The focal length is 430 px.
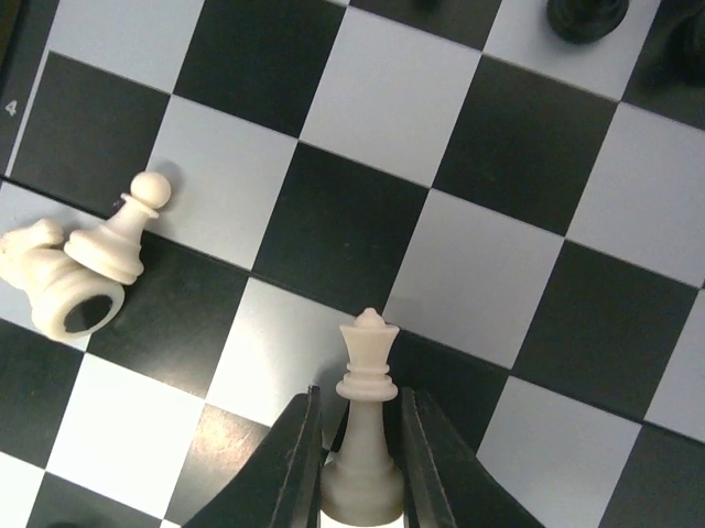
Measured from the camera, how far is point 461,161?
9.5 centimetres

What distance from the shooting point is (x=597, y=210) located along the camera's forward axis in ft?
0.308

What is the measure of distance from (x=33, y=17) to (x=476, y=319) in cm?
12.4

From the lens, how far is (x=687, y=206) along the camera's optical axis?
0.093 m

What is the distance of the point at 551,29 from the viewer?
0.304 feet

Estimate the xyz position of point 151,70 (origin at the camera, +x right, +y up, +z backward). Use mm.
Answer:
(-45, 45, -98)

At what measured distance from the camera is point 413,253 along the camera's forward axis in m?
0.096

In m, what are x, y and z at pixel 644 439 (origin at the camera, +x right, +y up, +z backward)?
(0.067, -0.039, -0.096)

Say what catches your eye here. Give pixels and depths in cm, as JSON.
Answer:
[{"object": "cream queen", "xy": [366, 436], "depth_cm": 8.7}]

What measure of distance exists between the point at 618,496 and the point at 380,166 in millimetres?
92

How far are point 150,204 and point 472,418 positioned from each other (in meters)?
0.086

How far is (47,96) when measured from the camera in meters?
0.100

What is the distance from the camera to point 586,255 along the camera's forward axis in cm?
9.4

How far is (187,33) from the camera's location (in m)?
0.098
